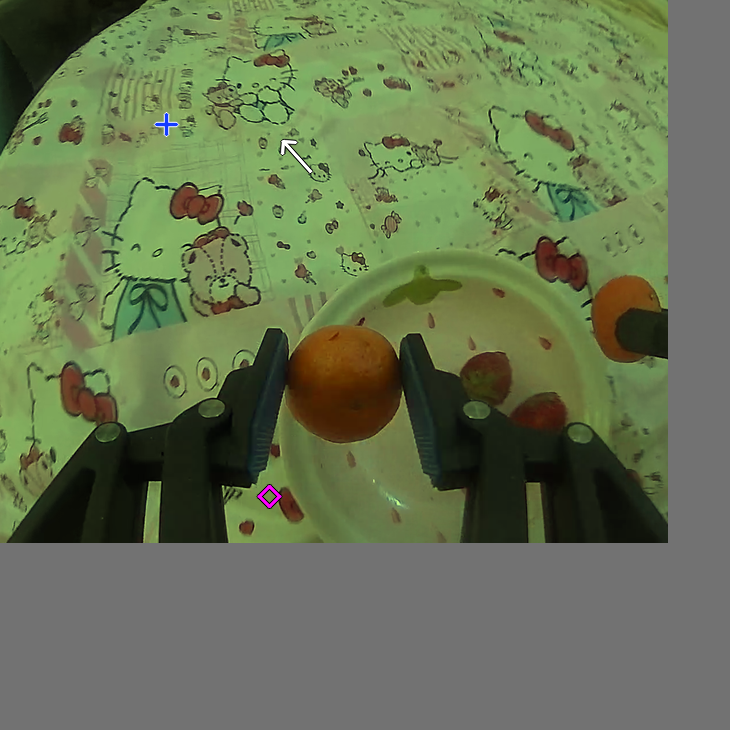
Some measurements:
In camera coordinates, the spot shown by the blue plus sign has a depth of 28.1 cm.
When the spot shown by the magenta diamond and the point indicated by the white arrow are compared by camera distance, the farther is the point indicated by the white arrow.
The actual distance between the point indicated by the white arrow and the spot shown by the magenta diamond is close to 25.6 cm.
